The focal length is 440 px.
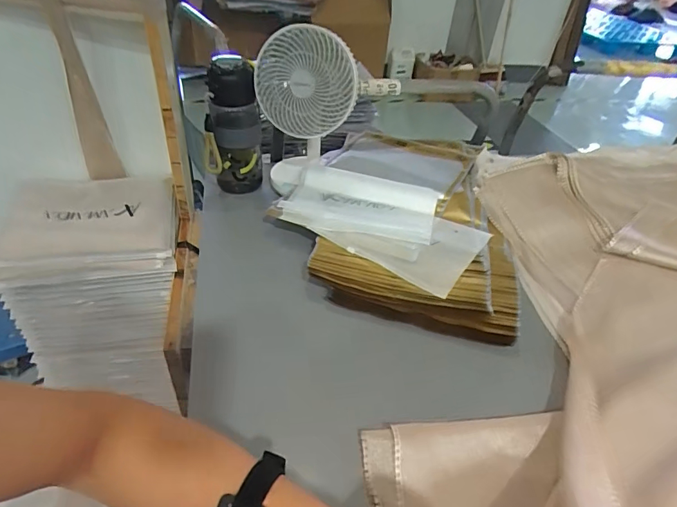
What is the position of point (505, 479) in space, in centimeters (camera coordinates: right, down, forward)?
(16.2, 21.9, 42.6)

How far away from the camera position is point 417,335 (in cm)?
56.8

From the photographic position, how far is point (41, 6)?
1.676 feet

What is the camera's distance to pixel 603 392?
488 millimetres

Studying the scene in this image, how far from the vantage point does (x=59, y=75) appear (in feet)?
1.889

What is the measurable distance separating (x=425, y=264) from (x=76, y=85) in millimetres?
526

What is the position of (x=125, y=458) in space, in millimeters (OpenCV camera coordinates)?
(-153, 147, 316)

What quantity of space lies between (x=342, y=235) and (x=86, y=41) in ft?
1.369

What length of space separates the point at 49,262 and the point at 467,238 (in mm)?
575

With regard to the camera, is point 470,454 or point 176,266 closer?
point 470,454

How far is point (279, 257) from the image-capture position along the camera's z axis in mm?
678

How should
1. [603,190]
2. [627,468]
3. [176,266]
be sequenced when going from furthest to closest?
[603,190] > [176,266] > [627,468]

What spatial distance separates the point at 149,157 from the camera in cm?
65.2

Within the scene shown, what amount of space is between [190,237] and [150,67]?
0.866 ft

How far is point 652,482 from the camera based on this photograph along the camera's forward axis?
41.0 cm

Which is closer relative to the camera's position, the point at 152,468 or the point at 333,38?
the point at 152,468

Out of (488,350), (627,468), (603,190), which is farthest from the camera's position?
(603,190)

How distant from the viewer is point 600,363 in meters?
0.517

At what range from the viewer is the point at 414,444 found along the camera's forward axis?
437 millimetres

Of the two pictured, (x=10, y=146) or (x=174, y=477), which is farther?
(x=10, y=146)

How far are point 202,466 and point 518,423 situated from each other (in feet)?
1.073

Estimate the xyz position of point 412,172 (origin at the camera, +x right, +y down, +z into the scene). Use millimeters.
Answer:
(134, -146, 794)

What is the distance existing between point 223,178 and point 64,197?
0.252m
